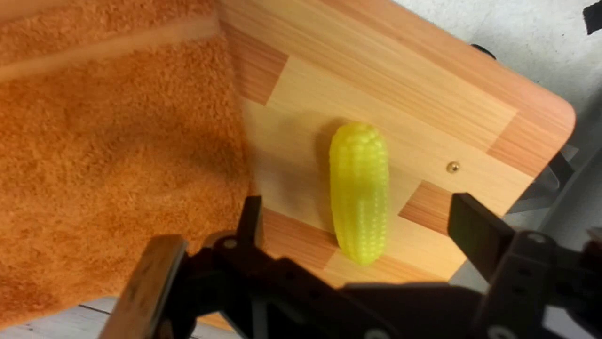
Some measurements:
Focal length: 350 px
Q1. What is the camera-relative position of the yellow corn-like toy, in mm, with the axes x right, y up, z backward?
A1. (34, -14, -199)

